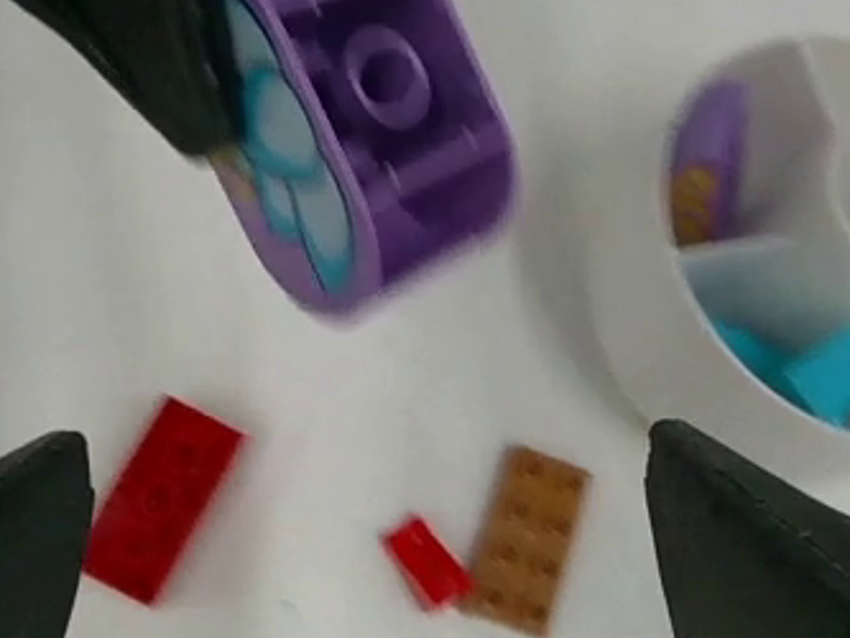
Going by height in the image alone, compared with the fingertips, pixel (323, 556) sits lower.
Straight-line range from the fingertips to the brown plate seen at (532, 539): 22.4 centimeters.
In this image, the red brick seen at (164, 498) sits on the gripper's left.
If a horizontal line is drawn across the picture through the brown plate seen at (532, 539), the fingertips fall above it.
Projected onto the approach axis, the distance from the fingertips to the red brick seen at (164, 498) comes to 8.7 centimeters.
